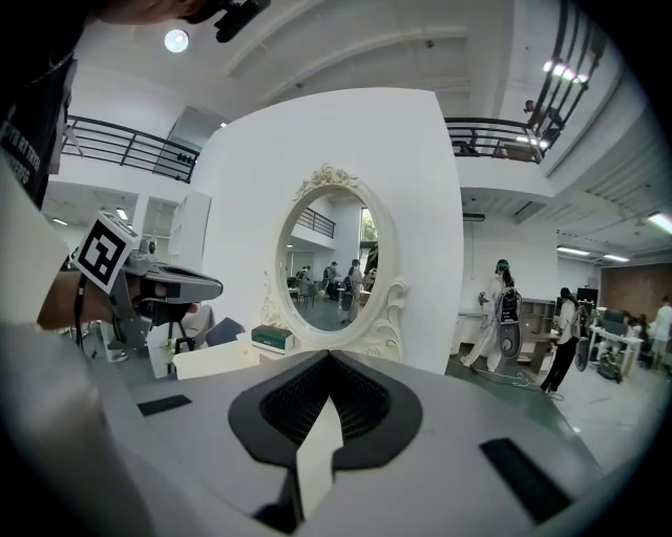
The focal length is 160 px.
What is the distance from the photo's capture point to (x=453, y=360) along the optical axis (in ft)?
6.631

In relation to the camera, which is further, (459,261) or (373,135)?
(373,135)

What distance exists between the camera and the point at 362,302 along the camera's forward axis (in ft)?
1.711

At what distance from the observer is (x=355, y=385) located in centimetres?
7.9

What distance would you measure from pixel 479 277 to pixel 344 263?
9.469ft

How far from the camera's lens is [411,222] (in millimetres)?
448

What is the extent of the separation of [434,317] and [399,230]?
0.283 meters

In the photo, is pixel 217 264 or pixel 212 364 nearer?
pixel 212 364

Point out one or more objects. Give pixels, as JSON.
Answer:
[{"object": "mirror", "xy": [337, 266]}]

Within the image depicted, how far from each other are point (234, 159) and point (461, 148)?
9.534 feet

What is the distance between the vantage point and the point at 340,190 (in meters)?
0.560

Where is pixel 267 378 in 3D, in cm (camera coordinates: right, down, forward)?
(-3.4, 5.5, 6.9)

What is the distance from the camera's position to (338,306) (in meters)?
0.579

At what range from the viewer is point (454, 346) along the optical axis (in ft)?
7.275

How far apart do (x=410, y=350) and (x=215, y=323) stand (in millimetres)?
1440

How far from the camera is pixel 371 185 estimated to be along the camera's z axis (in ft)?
1.651

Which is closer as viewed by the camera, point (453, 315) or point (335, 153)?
point (453, 315)

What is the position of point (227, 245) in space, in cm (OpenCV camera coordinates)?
(-78.5, -19.1, 103.9)
